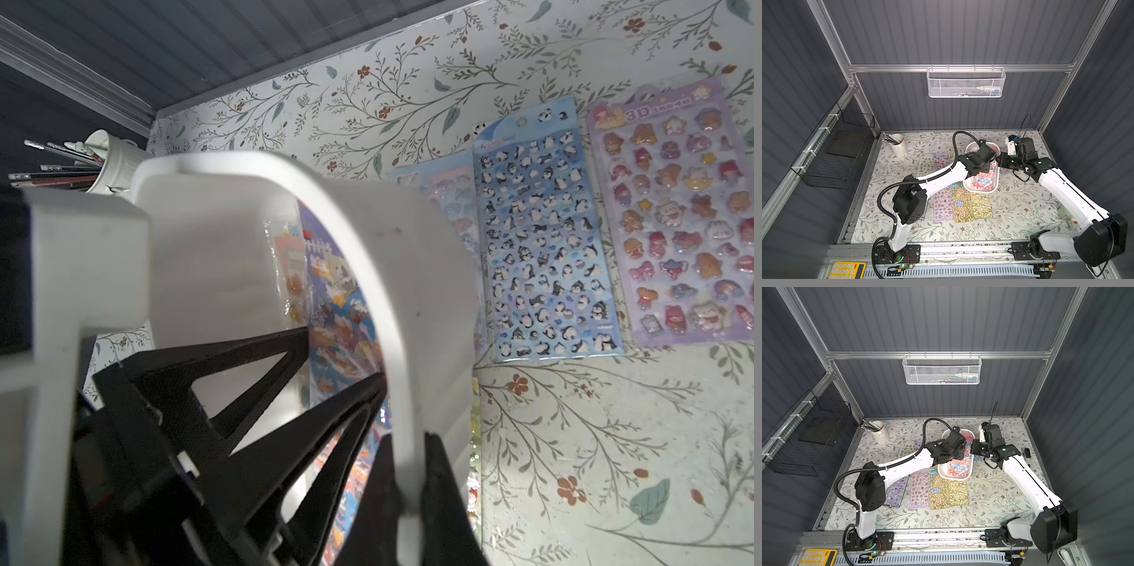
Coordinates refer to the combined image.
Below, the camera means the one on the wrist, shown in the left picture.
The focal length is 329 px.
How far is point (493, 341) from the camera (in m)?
0.291
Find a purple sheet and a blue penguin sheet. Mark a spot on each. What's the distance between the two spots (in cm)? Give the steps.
Purple sheet: at (693, 216), depth ≈ 25.0 cm
Blue penguin sheet: at (546, 243), depth ≈ 29.1 cm
Difference across the image ≈ 9.8 cm
Depth difference = 29.1 − 25.0 = 4.1 cm
Total distance = √(difference across the image² + depth difference²) = √(9.8² + 4.1²) = 10.6 cm
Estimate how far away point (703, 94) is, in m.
0.262
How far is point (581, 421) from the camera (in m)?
0.251
